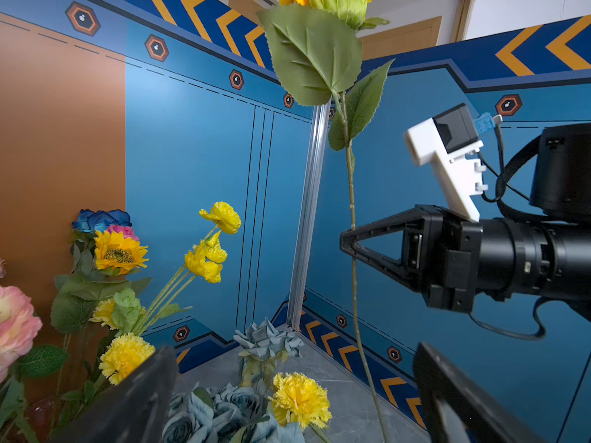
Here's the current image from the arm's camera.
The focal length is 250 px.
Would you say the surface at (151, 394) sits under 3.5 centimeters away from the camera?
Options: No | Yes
No
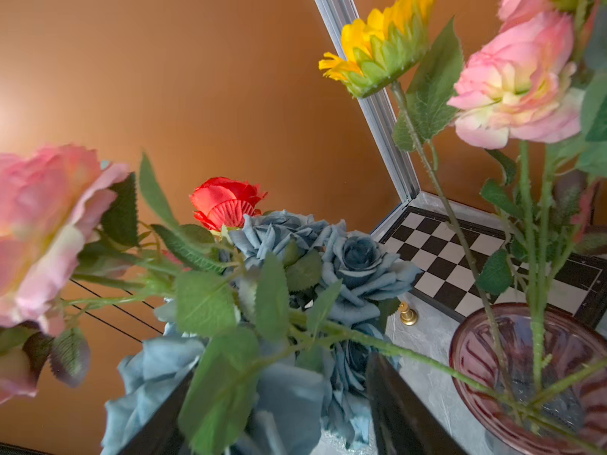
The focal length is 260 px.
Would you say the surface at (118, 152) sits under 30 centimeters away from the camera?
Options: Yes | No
No
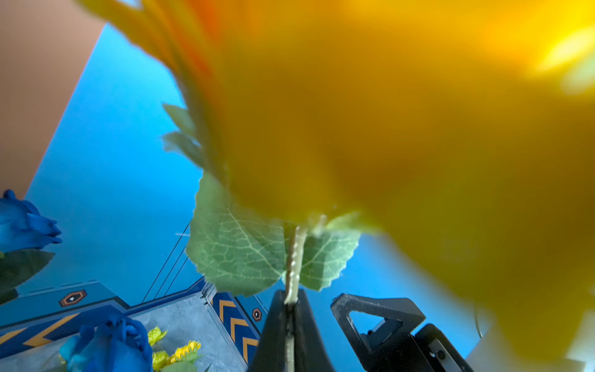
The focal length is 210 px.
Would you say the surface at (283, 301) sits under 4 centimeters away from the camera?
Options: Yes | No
No
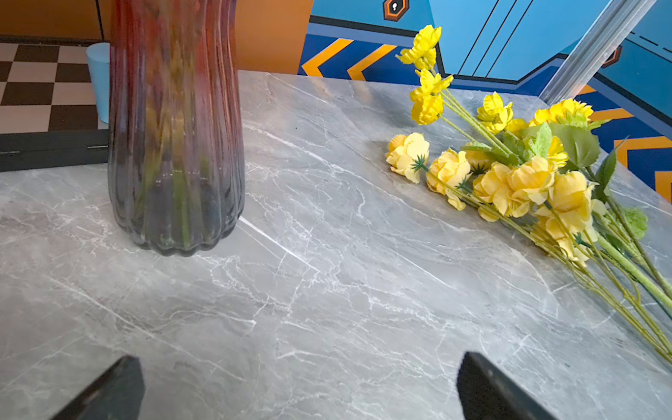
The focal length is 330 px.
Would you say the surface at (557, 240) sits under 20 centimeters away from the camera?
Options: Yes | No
No
